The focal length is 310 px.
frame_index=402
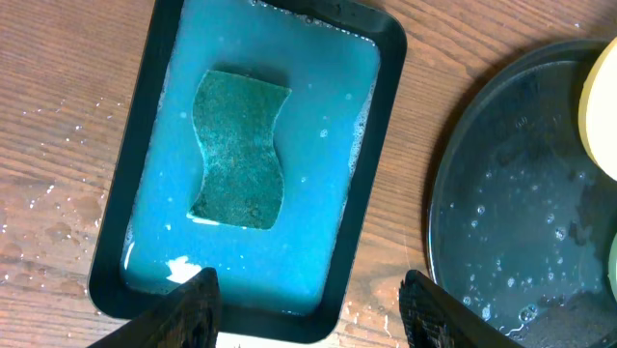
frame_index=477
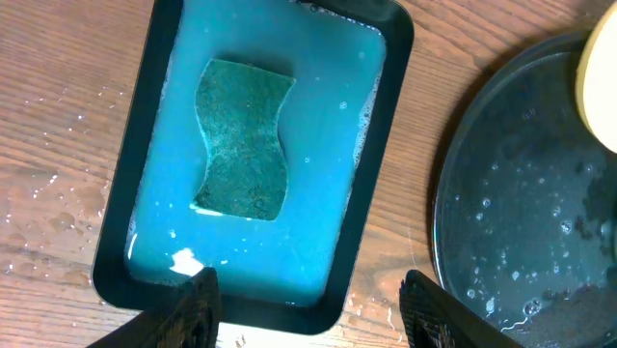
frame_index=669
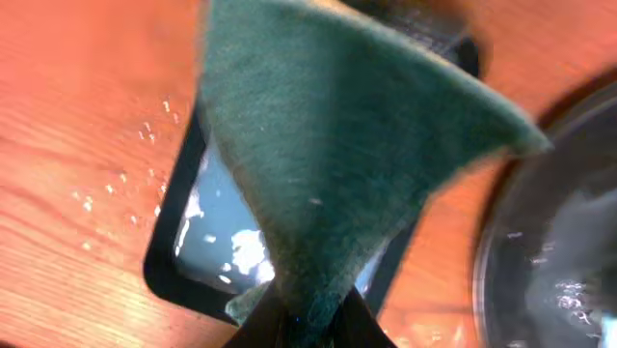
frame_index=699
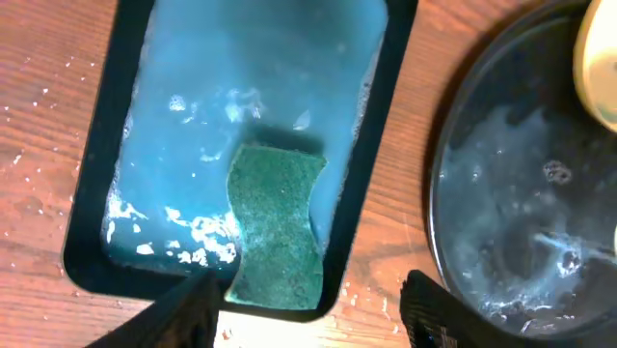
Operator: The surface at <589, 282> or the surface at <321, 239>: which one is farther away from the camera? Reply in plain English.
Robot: Ranking the surface at <589, 282> and the surface at <321, 239> by depth, the farther comes out as the surface at <589, 282>.
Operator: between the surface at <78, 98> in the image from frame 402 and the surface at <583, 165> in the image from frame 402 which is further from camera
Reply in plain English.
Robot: Between the surface at <78, 98> in the image from frame 402 and the surface at <583, 165> in the image from frame 402, the greater distance from the camera belongs to the surface at <583, 165> in the image from frame 402.
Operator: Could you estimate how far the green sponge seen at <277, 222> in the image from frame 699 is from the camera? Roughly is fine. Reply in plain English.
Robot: The z-distance from the camera to the green sponge seen at <277, 222> in the image from frame 699 is 232 millimetres.
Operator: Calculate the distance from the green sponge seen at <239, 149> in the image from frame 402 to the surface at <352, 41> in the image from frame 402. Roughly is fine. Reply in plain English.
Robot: The straight-line distance between the green sponge seen at <239, 149> in the image from frame 402 and the surface at <352, 41> in the image from frame 402 is 139 millimetres.
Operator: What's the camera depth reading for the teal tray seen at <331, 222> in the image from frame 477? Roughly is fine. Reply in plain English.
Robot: Measured from the camera, the teal tray seen at <331, 222> in the image from frame 477 is 282 millimetres away.
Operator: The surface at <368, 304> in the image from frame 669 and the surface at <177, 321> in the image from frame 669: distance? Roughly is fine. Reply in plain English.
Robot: The distance from the surface at <368, 304> in the image from frame 669 to the surface at <177, 321> in the image from frame 669 is 174 millimetres.
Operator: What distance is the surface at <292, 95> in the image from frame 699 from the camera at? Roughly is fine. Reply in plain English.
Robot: From the lens, the surface at <292, 95> in the image from frame 699 is about 249 millimetres away.
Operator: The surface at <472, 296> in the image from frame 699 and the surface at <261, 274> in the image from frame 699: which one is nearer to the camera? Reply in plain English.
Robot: In the depth comparison of the surface at <472, 296> in the image from frame 699 and the surface at <261, 274> in the image from frame 699, the closer one is the surface at <261, 274> in the image from frame 699.
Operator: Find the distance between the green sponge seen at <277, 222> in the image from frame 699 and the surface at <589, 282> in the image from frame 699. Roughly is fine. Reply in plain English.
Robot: distance from the green sponge seen at <277, 222> in the image from frame 699 to the surface at <589, 282> in the image from frame 699 is roughly 349 millimetres
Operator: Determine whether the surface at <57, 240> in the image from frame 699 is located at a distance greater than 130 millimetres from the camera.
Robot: Yes
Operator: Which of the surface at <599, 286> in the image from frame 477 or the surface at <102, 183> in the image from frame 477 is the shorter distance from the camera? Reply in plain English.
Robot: Checking the surface at <599, 286> in the image from frame 477 against the surface at <102, 183> in the image from frame 477, the one with less depth is the surface at <102, 183> in the image from frame 477.
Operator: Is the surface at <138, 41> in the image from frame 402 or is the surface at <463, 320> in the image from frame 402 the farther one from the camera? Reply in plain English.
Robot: As for the surface at <138, 41> in the image from frame 402 and the surface at <463, 320> in the image from frame 402, the farther away is the surface at <138, 41> in the image from frame 402.
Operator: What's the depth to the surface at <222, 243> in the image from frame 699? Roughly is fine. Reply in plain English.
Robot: The camera sees the surface at <222, 243> in the image from frame 699 at a depth of 250 millimetres.
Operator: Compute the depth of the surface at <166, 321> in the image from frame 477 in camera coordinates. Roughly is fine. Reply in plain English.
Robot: The image puts the surface at <166, 321> in the image from frame 477 at a depth of 62 millimetres.
